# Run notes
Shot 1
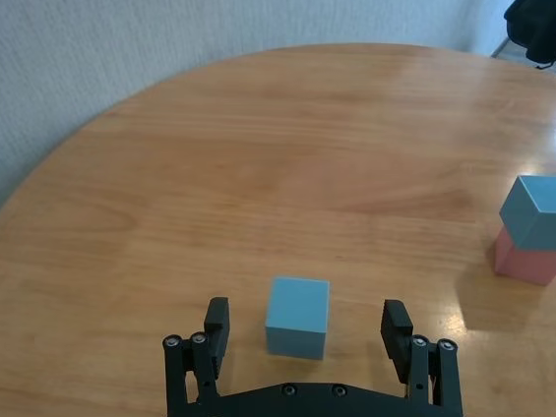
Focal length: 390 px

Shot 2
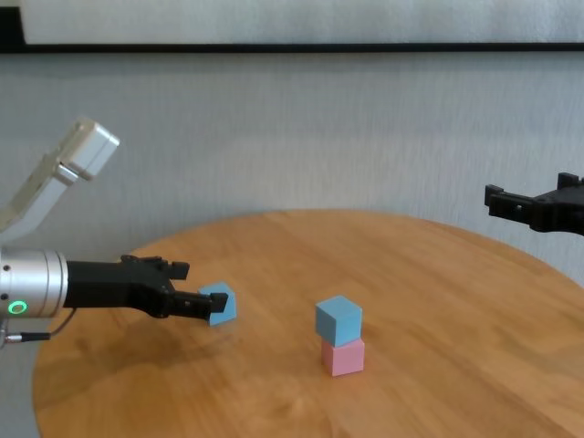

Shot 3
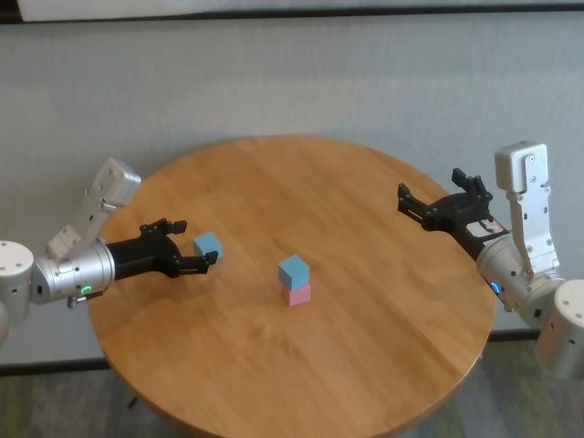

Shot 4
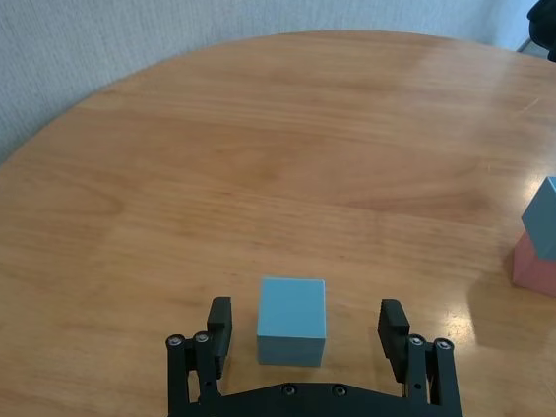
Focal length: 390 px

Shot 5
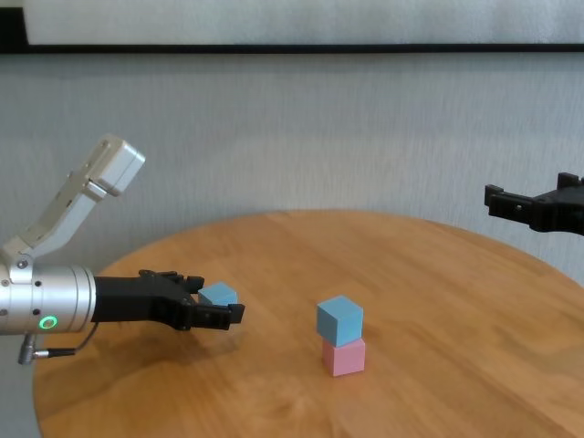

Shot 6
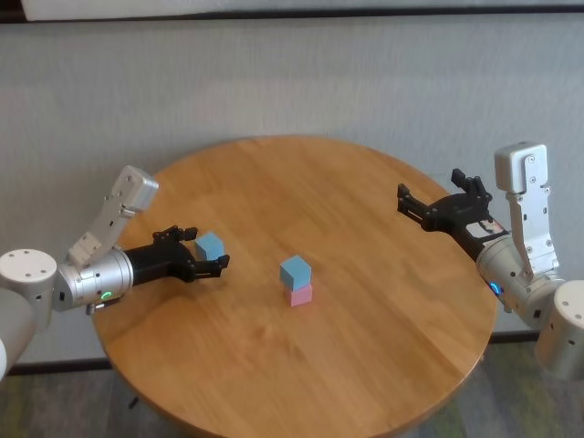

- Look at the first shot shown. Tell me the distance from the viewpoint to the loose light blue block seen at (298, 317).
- Approximately 188 millimetres
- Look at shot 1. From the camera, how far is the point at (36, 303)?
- Approximately 233 millimetres
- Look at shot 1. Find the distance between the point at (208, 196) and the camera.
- Approximately 298 millimetres
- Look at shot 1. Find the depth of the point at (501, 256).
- Approximately 234 millimetres
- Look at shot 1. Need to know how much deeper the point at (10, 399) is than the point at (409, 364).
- Approximately 55 millimetres
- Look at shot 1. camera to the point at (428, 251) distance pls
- Approximately 254 millimetres
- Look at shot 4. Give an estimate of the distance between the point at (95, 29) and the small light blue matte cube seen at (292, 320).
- Approximately 320 millimetres
